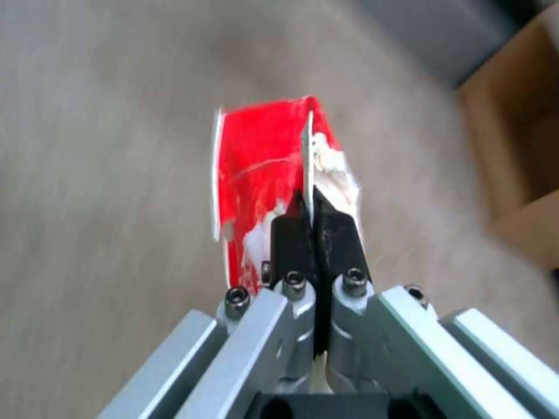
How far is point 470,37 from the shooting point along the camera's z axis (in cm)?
83.2

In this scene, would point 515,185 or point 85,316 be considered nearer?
point 85,316

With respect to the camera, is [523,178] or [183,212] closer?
[183,212]

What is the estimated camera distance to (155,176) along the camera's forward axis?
0.340 meters

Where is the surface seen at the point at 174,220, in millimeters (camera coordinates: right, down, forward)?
(-122, 11, 330)

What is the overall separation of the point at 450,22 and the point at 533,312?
60.7 cm

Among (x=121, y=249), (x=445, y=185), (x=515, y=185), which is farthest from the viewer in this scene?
(x=515, y=185)

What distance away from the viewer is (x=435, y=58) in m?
0.871

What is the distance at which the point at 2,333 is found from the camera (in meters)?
0.235

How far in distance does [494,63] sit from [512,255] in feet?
1.485

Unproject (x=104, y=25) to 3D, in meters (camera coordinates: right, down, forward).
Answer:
(-0.251, -0.196, 0.404)

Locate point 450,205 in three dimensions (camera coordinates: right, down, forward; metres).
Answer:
(0.376, -0.004, 0.620)

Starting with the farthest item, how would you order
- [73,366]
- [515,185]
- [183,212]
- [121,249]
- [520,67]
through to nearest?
[520,67]
[515,185]
[183,212]
[121,249]
[73,366]

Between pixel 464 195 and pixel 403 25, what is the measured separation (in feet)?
1.329

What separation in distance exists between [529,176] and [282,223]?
39.58 inches

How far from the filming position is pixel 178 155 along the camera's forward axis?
0.373m

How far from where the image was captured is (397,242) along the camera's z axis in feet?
1.643

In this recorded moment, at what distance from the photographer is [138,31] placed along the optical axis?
0.427 metres

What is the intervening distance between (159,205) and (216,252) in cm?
7.7

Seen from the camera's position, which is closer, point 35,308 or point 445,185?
point 35,308

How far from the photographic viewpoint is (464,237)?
61.0 cm

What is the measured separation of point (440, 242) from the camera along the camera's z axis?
562 mm

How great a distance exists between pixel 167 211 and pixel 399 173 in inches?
17.33
